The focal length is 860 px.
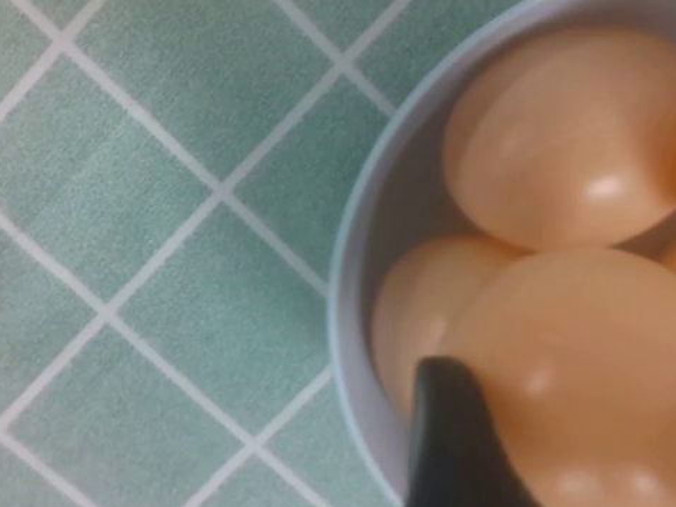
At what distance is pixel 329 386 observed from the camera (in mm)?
211

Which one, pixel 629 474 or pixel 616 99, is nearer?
pixel 629 474

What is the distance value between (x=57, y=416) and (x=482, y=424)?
142 mm

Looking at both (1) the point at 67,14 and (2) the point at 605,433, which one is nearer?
(2) the point at 605,433

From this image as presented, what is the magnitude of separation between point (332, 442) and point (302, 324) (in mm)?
31

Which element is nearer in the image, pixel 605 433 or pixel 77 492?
pixel 605 433

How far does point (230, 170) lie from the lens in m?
0.20

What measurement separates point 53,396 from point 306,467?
65 mm

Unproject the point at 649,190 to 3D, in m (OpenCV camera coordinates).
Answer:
(0.055, -0.011, 0.159)

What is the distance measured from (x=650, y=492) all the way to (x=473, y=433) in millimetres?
34

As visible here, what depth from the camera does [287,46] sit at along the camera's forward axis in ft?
0.64

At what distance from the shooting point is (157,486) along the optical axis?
213 mm

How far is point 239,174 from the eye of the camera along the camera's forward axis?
20.0cm

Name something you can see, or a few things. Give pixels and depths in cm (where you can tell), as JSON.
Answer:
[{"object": "orange-tan egg", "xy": [608, 380], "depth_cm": 11.5}, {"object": "bowl", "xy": [358, 280]}]

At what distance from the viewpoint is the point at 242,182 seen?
0.656ft

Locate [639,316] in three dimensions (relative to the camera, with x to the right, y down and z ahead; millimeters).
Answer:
(40, 8, 120)

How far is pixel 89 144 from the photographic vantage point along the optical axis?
196 mm

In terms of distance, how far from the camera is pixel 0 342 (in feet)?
0.67
